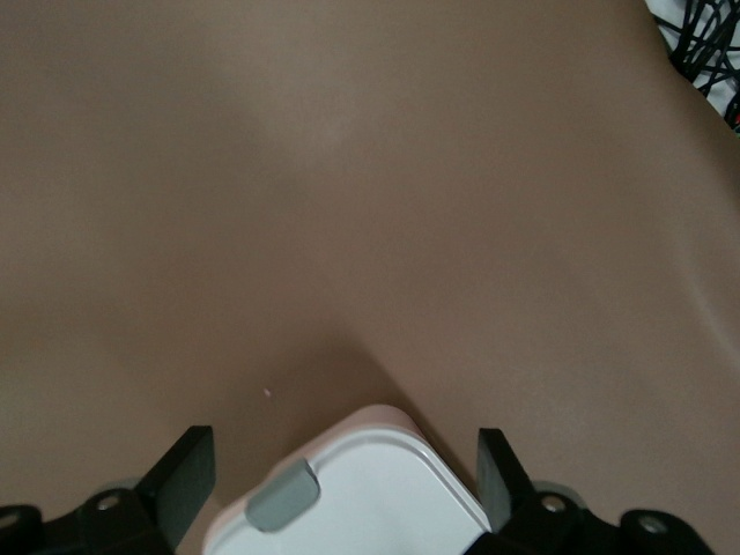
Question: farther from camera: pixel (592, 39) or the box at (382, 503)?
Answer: Pixel (592, 39).

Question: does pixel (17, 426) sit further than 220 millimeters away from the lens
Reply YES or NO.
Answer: YES

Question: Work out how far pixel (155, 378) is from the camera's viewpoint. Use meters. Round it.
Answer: I'd say 0.52 meters.

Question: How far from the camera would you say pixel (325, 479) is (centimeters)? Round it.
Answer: 36 centimeters from the camera.

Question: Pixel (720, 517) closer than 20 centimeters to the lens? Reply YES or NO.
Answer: NO

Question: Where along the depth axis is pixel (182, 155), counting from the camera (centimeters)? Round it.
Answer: Estimated at 51 centimeters.

